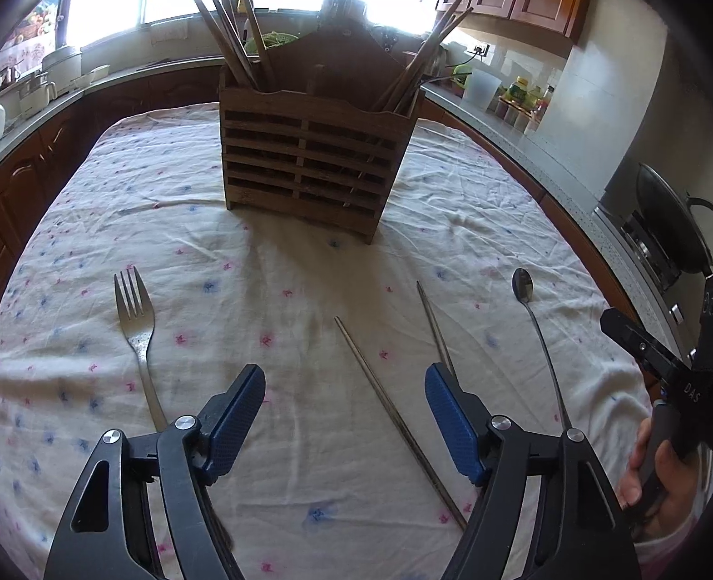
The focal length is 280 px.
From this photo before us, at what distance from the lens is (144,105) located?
730 millimetres

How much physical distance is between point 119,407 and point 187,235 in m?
0.148

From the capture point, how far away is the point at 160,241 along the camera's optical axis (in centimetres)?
19.1

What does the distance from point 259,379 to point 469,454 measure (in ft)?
0.264

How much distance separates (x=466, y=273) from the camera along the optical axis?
25.6cm

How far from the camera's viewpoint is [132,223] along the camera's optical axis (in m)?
0.195

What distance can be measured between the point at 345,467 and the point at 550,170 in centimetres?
73.2

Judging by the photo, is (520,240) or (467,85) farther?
(467,85)

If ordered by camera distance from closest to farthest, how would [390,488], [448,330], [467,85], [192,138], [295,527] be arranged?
[295,527] < [390,488] < [448,330] < [192,138] < [467,85]

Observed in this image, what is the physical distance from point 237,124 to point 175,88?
3.655 feet

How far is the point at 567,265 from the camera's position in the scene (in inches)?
13.07

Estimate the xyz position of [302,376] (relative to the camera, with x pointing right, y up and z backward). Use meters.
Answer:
(-0.032, -0.051, -0.159)

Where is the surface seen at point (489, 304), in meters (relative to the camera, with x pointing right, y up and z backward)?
(0.122, -0.013, -0.238)

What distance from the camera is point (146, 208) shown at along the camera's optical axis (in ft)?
0.691

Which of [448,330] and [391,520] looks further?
[448,330]

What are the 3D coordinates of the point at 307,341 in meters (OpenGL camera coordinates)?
(-0.031, -0.032, -0.175)

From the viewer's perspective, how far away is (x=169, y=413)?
0.397 feet

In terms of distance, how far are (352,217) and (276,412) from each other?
0.161 meters

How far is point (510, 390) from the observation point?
0.608ft

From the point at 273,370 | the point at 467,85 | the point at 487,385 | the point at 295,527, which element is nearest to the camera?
the point at 295,527

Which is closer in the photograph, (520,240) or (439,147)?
(520,240)

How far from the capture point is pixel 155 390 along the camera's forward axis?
0.125 metres

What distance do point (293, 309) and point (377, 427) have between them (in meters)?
0.094
